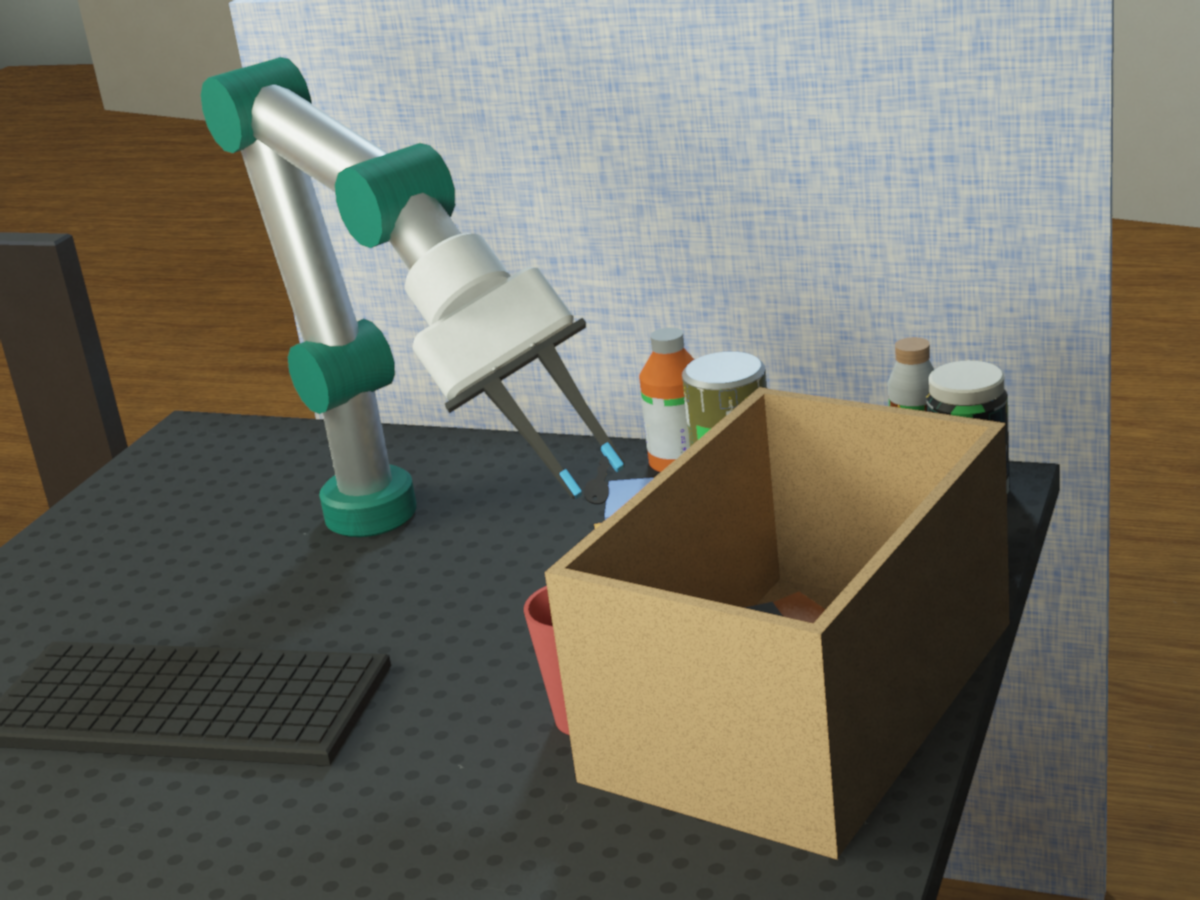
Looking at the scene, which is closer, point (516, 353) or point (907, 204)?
point (516, 353)

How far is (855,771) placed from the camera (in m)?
1.14

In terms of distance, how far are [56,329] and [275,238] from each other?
0.97 metres

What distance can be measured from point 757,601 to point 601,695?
26.4cm

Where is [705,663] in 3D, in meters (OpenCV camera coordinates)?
(0.067, 0.135, 1.122)

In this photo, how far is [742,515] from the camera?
4.502 ft

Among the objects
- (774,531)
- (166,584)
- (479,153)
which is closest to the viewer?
(774,531)

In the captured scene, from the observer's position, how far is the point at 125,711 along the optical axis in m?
1.36

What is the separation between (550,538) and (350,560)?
0.583 feet

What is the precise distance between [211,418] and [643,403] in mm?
517

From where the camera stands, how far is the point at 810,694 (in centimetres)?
108.5

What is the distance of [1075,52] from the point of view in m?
1.68

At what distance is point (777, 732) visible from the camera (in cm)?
111.5

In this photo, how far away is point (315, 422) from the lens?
184.2 centimetres

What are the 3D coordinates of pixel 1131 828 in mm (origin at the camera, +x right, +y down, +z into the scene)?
(666, 475, 2228)

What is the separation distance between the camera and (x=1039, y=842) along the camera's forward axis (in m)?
2.11

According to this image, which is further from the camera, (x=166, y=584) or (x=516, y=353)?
(x=166, y=584)

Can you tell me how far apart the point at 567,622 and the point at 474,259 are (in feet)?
1.03

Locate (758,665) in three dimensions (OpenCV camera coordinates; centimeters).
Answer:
(9.8, 13.3, 109.8)

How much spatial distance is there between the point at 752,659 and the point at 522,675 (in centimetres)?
31.4

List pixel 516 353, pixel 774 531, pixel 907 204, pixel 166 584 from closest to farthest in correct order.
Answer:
1. pixel 516 353
2. pixel 774 531
3. pixel 166 584
4. pixel 907 204

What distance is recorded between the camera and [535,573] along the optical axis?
4.946 ft

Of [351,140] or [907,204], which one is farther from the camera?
[907,204]
